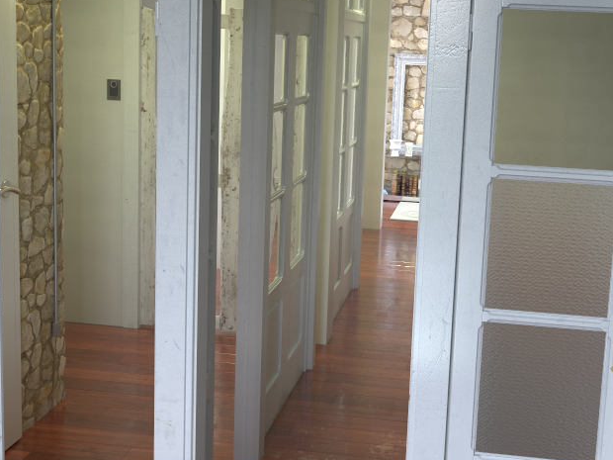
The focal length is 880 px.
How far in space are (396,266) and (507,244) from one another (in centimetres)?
516

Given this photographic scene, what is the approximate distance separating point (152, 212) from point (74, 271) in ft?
2.24

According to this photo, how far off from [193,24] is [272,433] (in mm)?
2489

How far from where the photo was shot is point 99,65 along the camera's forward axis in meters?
5.66

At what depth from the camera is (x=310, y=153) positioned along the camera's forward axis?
499 centimetres

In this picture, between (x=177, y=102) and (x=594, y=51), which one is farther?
(x=177, y=102)

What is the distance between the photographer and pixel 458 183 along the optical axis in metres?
2.49

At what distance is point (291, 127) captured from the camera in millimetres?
4446

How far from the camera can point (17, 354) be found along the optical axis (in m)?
4.26

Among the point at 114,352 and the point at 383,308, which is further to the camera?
the point at 383,308

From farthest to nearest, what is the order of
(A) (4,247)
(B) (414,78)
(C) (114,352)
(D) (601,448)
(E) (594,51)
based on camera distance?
(B) (414,78) > (C) (114,352) > (A) (4,247) > (D) (601,448) > (E) (594,51)

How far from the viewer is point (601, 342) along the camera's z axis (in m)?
2.53

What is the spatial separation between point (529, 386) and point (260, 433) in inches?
72.3

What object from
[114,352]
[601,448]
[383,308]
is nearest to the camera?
[601,448]

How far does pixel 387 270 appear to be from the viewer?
7.54m

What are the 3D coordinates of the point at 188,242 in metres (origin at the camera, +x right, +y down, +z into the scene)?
(-0.36, 0.04, 2.72)

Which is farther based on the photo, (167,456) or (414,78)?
(414,78)

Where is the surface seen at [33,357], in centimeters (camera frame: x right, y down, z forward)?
(-133, 62, 446)

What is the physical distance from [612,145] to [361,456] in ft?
7.63

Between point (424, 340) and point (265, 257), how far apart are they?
4.84ft

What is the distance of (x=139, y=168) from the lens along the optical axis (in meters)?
5.75

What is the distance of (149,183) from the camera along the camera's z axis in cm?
578

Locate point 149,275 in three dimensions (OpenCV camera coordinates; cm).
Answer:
(-103, 29, 591)
